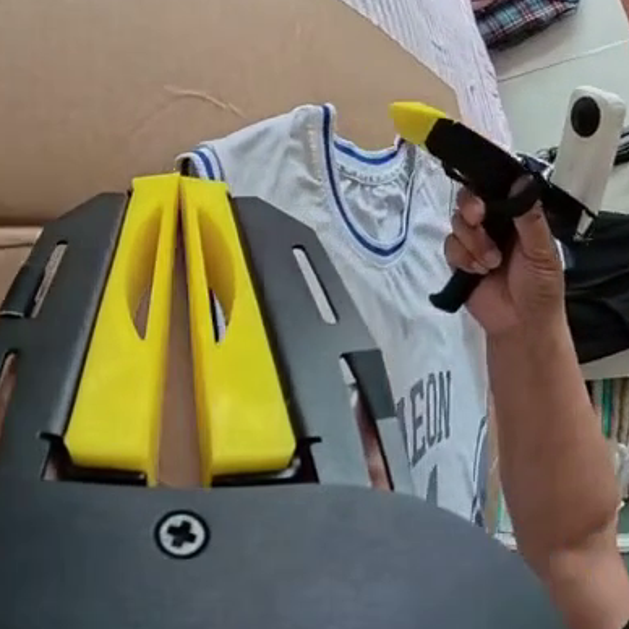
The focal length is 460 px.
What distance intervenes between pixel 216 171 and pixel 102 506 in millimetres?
273

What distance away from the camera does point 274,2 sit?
15.82 inches

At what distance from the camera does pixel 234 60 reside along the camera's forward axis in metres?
0.34

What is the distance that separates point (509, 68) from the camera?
2.40 meters

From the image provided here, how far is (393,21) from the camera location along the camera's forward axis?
2.681 ft

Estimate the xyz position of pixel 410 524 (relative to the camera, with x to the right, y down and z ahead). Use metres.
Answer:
(0.015, 0.029, 0.063)

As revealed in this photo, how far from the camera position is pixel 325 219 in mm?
450

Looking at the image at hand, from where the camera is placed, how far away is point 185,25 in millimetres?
296

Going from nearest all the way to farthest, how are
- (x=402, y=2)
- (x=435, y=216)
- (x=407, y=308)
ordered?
(x=407, y=308) < (x=435, y=216) < (x=402, y=2)

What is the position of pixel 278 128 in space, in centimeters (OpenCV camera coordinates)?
(-2.7, -15.9, 37.5)

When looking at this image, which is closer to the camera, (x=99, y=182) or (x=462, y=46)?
(x=99, y=182)

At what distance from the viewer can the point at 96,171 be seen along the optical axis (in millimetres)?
240

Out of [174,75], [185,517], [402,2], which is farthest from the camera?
[402,2]

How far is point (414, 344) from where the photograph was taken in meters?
0.65

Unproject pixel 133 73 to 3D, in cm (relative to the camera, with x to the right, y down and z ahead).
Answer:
(-11.6, -15.9, 25.7)

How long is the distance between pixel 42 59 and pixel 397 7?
2.966 feet

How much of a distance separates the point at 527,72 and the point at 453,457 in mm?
2434

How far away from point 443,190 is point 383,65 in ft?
0.83

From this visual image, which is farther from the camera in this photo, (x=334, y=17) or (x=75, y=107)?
(x=334, y=17)

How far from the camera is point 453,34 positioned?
128.2 cm

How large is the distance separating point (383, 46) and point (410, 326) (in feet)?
1.41

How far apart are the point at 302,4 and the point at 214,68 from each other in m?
0.21

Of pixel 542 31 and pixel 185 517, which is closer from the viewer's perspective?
pixel 185 517
